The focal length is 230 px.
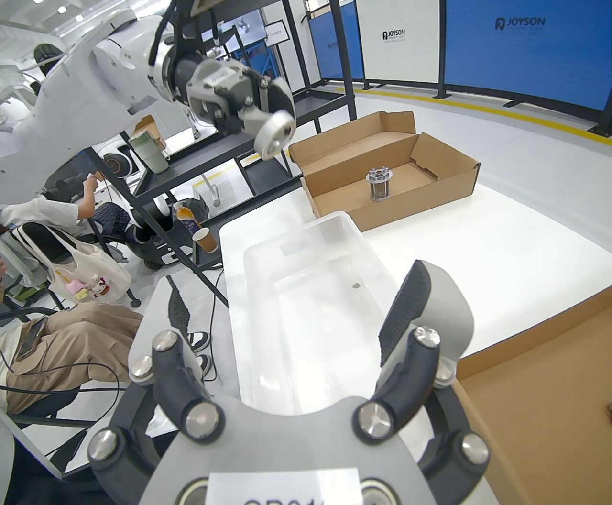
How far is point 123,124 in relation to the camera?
33.3 cm

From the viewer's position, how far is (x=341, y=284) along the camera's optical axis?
1.342ft

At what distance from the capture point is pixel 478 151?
1.469 metres

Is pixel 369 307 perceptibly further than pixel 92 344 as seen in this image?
No

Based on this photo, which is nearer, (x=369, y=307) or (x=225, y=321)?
(x=369, y=307)

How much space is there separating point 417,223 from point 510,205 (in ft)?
0.550

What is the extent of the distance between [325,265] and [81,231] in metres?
1.284

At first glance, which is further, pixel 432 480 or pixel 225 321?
pixel 225 321

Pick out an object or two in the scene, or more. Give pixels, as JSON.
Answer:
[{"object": "clear plastic tray", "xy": [312, 309]}]

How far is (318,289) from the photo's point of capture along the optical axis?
0.417m

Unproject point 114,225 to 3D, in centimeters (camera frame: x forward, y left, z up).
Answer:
(124.7, 102.3, 12.7)

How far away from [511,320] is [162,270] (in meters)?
1.950

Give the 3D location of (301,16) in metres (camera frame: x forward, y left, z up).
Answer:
(3.381, -0.041, 3.665)

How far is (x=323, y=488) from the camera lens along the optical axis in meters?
0.044

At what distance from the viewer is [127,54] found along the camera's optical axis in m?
0.258

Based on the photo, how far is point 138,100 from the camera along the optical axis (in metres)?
0.297

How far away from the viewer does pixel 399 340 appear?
7.9cm

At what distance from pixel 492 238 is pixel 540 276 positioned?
0.090m
